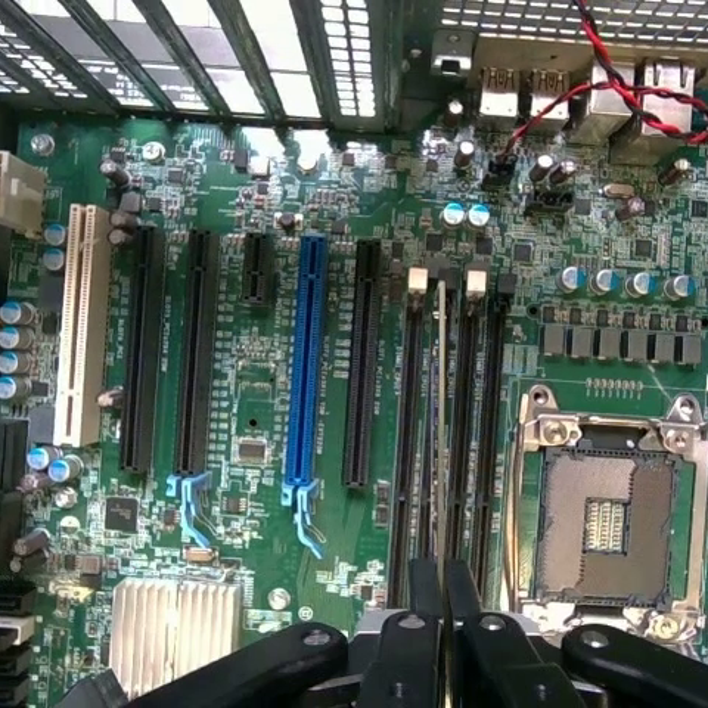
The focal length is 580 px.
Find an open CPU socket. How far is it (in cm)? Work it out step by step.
Position in the image: (609, 516)
Edge pixels: (538, 514), (703, 524)
Apparent span = sqrt((703 - 538)^2 + (524 - 514)^2) = 165 px
Physical span ≈ 6.4 cm
Distance = focal length * physical span / apparent span = 580 * 6.4 / 165 = 22.5 cm
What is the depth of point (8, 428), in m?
0.207
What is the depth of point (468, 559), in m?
0.218
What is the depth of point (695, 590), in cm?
22.0
